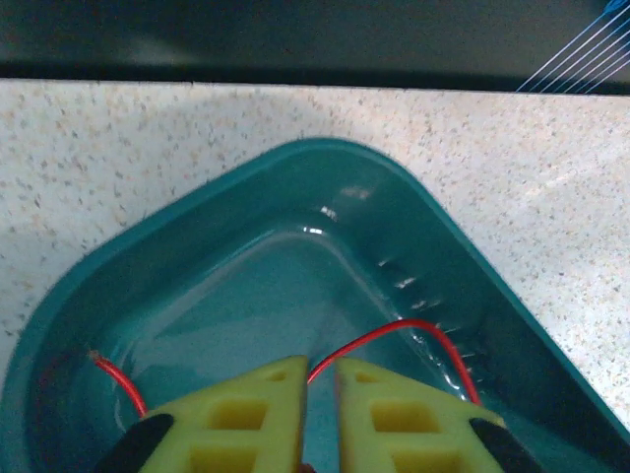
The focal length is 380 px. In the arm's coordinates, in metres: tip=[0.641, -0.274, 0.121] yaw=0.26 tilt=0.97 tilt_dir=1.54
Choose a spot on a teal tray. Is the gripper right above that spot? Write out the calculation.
Teal tray: pixel (473, 256)
Going straight down, the gripper lands at: (241, 394)
Gap right in the picture ~ 0.081 m
Gap up in the picture ~ 0.053 m
Picture right, in the arm's axes = (cos(yaw), sin(yaw)) = (cos(0.26), sin(0.26)) = (0.966, 0.257)
Picture up, in the arm's axes = (-sin(yaw), cos(yaw)) = (-0.257, 0.966)
Move = gap right * picture right + gap up * picture up = 0.081 * (0.966, 0.257) + 0.053 * (-0.257, 0.966) = (0.065, 0.072) m
Target = tip + move = (0.641, -0.274) + (0.065, 0.072) = (0.706, -0.202) m
Length of the move = sqrt(0.065**2 + 0.072**2) = 0.097 m
Lined up (within 0.02 m)? 0.097 >= 0.02, so no
